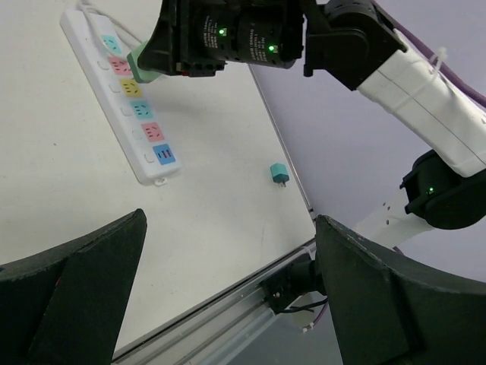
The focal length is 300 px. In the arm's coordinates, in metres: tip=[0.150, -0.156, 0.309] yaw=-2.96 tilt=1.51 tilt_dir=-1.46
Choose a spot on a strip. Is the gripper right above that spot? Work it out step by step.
Strip: pixel (129, 114)
Going straight down, the gripper lands at: (40, 306)
Gap right in the image ≈ 0.017 m
Gap up in the image ≈ 0.288 m
Image right, in the arm's axes = (cos(yaw), sin(yaw)) = (cos(-2.96), sin(-2.96)) = (-0.984, -0.181)
Image up, in the arm's axes = (-sin(yaw), cos(yaw)) = (0.181, -0.984)
Move = gap right × image right + gap up × image up = 0.017 × (-0.984, -0.181) + 0.288 × (0.181, -0.984) = (0.035, -0.286) m
New position = tip + move = (0.150, -0.156) + (0.035, -0.286) = (0.185, -0.442) m
Length of the move = √(0.035² + (-0.286)²) = 0.288 m
Lined up (within 0.02 m)? 0.288 ≥ 0.02, so no
